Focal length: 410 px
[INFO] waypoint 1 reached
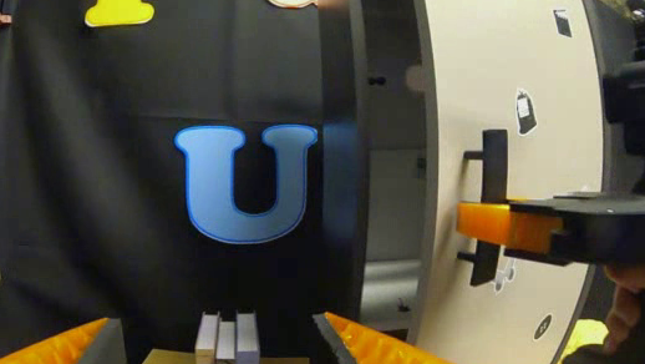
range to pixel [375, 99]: 74.7 centimeters.
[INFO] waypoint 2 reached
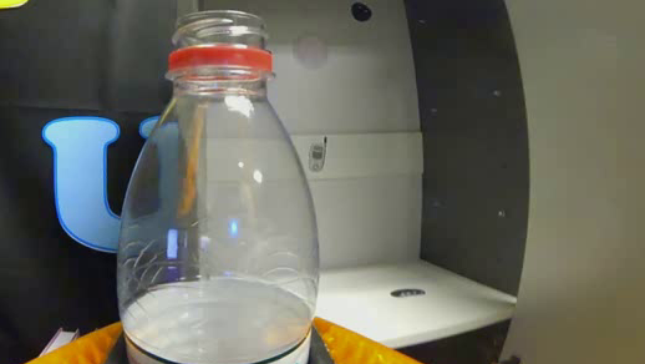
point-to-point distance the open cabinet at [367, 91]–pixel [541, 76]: 32.5 centimeters.
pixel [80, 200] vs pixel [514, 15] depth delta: 24.1 centimeters.
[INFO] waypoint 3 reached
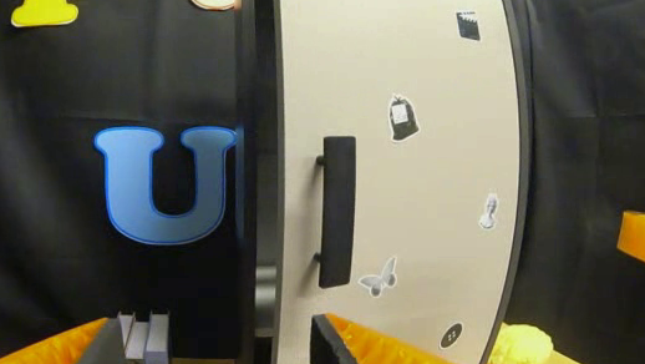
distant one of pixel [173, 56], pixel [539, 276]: Pixel [539, 276].
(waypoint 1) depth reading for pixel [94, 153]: 77.9 centimeters.
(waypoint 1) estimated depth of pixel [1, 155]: 70.0 centimeters.
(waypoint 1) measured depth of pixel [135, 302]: 83.6 centimeters.
